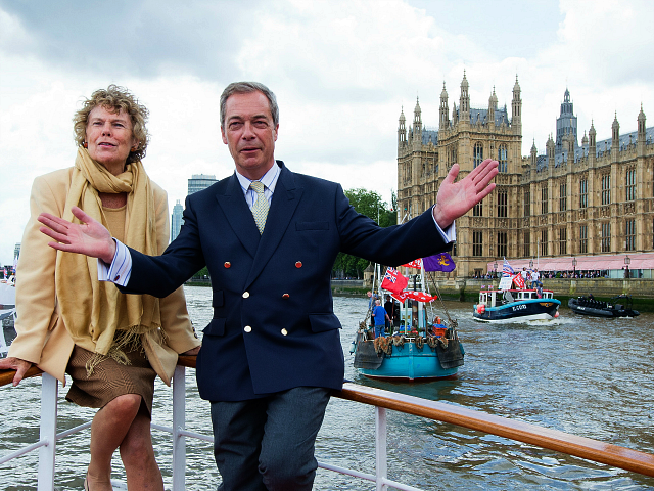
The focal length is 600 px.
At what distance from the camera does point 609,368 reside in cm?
1567

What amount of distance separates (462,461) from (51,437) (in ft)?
25.5

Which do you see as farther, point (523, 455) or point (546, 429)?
point (523, 455)

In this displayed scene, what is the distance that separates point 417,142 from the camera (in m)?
63.3

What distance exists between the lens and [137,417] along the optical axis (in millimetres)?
2281

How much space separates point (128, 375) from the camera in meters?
2.20

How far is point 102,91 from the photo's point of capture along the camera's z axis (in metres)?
2.37

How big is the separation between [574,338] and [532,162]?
112 feet

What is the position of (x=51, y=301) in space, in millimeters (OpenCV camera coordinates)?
(-1013, 205, 2195)

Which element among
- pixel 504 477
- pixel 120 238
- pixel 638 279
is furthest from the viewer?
pixel 638 279

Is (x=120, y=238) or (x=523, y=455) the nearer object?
(x=120, y=238)

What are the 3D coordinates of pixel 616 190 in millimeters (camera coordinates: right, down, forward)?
(20396, -3849, 42031)

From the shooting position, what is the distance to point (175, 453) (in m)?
2.54

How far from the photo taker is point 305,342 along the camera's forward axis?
1993 millimetres

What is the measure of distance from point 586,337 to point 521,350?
4.14 metres

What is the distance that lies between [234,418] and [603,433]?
9.88 meters

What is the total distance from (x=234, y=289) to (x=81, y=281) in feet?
2.01

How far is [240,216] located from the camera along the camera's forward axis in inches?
85.3

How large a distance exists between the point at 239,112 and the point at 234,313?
27.9 inches

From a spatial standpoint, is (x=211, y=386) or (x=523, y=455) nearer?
(x=211, y=386)

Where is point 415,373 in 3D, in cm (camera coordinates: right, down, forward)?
(206, 298, 1389)

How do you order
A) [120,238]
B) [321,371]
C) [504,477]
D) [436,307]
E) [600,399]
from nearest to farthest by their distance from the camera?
[321,371] < [120,238] < [504,477] < [600,399] < [436,307]

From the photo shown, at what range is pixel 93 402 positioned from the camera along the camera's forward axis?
7.20ft
